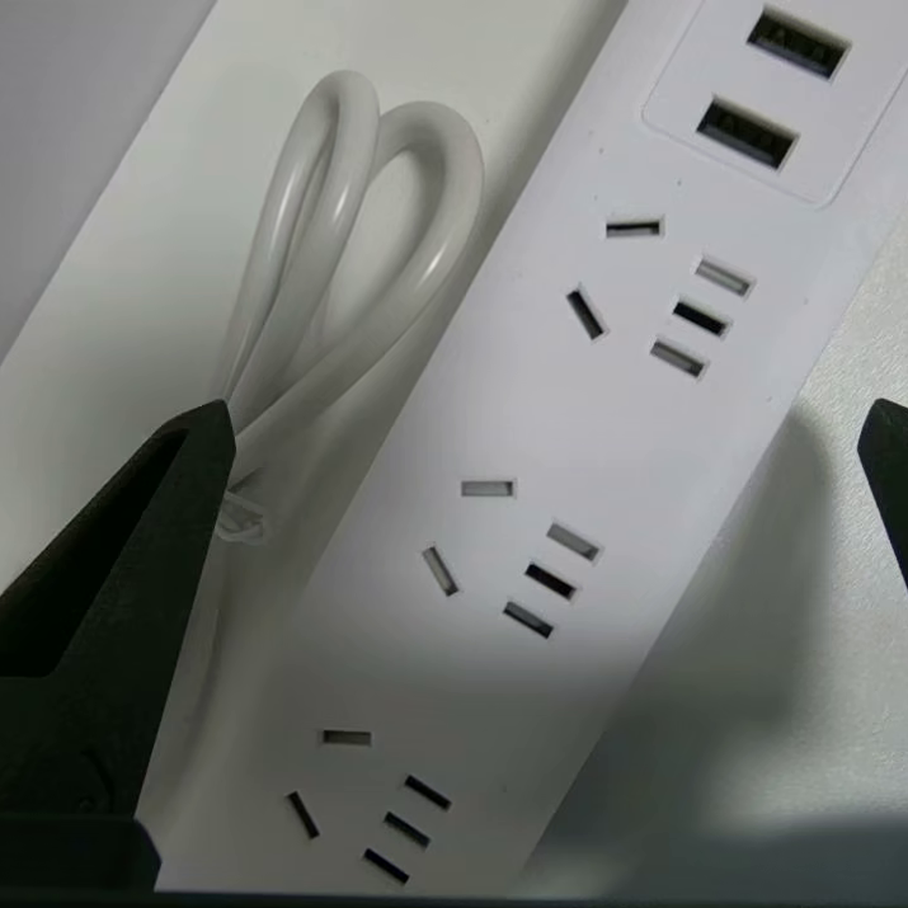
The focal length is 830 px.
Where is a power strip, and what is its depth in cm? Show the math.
Pixel: (739, 160)
Edges: (434, 355), (723, 520)
Size in the image = sqrt((723 - 434)**2 + (520 - 355)**2) = 333 px
Actual size ~ 4.7 cm
Distance from the camera = focal length * actual size / size in the image = 830 * 4.7 / 333 = 11.7 cm
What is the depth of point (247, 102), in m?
0.173
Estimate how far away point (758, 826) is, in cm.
14.6
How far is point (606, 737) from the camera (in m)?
0.152
